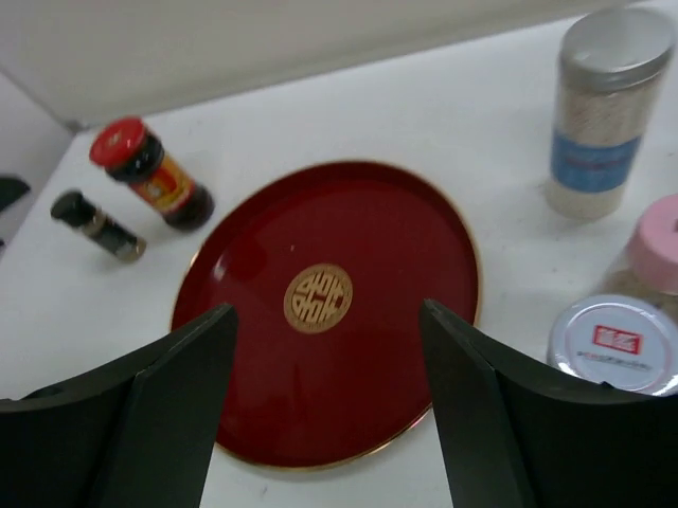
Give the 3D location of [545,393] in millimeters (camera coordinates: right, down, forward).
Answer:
(32, 21, 65)

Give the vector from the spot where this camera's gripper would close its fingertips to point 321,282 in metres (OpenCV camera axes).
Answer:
(-0.014, 0.004, 0.254)

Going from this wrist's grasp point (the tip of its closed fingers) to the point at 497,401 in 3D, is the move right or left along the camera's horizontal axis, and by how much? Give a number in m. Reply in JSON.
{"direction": "right", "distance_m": 0.033}

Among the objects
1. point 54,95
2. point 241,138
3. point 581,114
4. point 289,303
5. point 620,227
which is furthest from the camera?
point 54,95

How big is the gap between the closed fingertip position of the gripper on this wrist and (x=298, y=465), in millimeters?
205

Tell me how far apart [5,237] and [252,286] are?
1.725 feet

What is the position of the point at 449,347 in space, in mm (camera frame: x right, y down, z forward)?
(28, 23, 106)

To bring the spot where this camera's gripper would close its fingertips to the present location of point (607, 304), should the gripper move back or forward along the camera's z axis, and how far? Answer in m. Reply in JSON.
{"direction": "forward", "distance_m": 0.072}

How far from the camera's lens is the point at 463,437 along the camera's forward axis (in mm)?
95

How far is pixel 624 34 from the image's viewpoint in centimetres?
24.0

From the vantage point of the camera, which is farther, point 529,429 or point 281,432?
point 281,432

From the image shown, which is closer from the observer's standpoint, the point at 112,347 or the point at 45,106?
the point at 112,347

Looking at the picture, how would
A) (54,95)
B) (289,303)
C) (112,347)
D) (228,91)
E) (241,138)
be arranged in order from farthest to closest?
1. (54,95)
2. (228,91)
3. (241,138)
4. (112,347)
5. (289,303)

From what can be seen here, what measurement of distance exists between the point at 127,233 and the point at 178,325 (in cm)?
16.6

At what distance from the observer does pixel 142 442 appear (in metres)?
0.08

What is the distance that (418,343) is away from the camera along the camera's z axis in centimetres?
33.8

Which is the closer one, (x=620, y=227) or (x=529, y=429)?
(x=529, y=429)

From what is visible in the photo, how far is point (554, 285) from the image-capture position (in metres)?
0.33

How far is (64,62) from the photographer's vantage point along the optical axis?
0.67 m

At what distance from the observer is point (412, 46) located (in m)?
0.56

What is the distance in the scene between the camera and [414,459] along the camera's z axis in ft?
0.98

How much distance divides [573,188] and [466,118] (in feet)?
0.55

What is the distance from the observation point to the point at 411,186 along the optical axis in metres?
0.41

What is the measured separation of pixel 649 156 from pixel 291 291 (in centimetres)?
34.2

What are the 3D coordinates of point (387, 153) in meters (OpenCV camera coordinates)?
(0.052, -0.116, 0.464)

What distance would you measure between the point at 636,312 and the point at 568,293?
0.11 meters

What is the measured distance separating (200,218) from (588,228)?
40.7 cm
